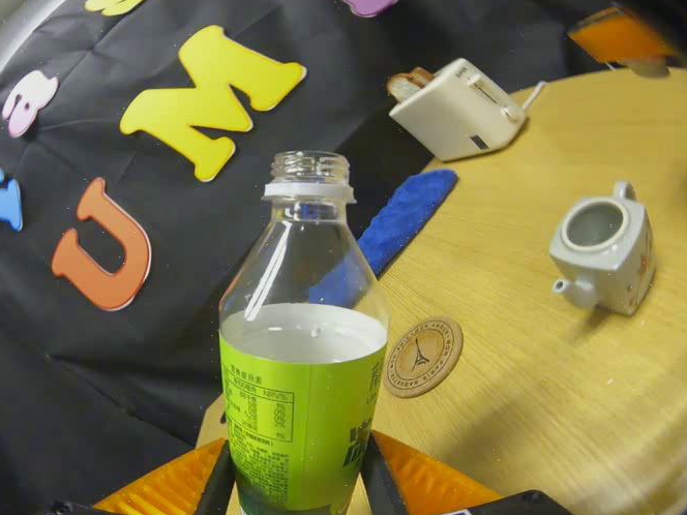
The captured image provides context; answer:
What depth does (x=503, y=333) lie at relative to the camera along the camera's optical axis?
0.740ft

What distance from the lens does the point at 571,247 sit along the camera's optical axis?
0.147 m

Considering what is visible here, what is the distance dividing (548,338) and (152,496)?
23.7 centimetres

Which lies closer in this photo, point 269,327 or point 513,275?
point 269,327

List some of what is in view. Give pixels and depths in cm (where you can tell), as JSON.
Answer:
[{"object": "pale teapot", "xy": [603, 250]}, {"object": "round cork coaster", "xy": [422, 356], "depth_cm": 27.0}]

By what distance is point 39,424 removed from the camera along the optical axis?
16.69 inches

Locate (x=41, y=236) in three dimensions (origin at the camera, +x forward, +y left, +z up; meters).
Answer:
(0.572, 0.737, 0.100)

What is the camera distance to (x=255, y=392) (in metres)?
0.089

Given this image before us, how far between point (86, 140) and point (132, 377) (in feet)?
2.232

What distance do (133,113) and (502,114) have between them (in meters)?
0.686

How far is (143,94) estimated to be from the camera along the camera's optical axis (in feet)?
1.750

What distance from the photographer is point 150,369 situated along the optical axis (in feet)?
2.140

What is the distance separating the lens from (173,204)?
59.7cm

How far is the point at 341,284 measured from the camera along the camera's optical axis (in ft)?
0.333

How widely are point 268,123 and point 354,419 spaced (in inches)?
24.46

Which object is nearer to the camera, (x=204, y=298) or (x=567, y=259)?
(x=567, y=259)

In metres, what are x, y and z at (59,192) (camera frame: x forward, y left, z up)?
(0.570, 0.665, 0.216)
